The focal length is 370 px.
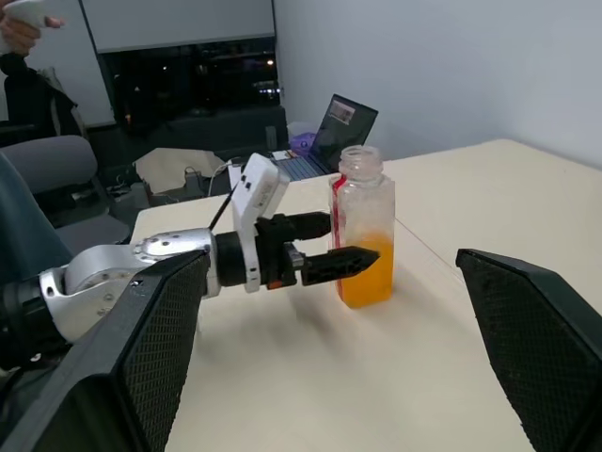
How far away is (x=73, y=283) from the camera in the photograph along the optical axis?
264 mm

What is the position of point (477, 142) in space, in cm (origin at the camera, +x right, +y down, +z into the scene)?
(42.1, -19.1, 85.3)

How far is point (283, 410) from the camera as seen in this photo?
0.949 feet

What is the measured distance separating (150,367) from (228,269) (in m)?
0.247

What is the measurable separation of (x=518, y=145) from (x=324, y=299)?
61.3 centimetres

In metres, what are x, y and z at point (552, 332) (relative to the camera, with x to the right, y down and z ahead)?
(0.047, 0.019, 0.067)

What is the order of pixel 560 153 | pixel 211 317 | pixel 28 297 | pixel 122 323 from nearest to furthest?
pixel 122 323 → pixel 28 297 → pixel 211 317 → pixel 560 153

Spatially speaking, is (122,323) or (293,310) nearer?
(122,323)

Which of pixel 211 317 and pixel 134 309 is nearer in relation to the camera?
pixel 134 309

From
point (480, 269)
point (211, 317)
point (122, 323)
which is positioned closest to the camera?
point (122, 323)

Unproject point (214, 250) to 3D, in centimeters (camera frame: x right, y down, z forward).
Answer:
(-6.5, 2.0, 30.5)

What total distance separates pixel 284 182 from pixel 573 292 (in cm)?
23.5

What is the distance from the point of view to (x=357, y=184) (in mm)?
336

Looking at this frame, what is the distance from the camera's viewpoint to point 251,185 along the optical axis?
294 millimetres

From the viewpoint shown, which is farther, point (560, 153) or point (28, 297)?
point (560, 153)

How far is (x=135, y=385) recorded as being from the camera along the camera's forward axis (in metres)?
0.061

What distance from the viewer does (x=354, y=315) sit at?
1.221ft

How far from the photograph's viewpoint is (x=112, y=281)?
0.266 metres

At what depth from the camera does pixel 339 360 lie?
12.88 inches

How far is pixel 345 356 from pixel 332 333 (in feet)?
0.097

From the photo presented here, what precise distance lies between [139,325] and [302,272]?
0.258 m

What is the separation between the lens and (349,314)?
0.374m

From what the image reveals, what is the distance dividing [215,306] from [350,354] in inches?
6.01
